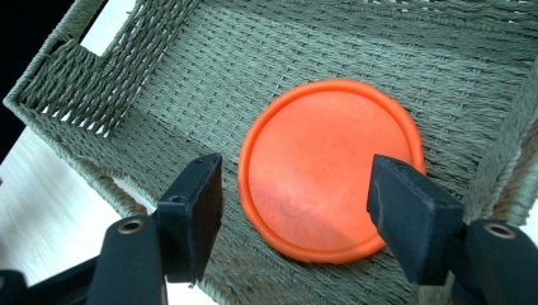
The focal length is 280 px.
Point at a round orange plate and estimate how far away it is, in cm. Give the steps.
Position in the image: (326, 165)
Edges: (280, 252), (372, 87)
Size in the image = sqrt((372 - 280)**2 + (252 - 87)**2) = 189 px
Real size ~ 14.8 cm
Distance = focal length * real size / size in the image = 280 * 14.8 / 189 = 21.9 cm
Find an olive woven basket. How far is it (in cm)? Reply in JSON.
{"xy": [95, 95], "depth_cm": 32.4}
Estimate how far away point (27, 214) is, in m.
0.402
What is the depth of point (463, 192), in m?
0.194
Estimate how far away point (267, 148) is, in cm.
24.5
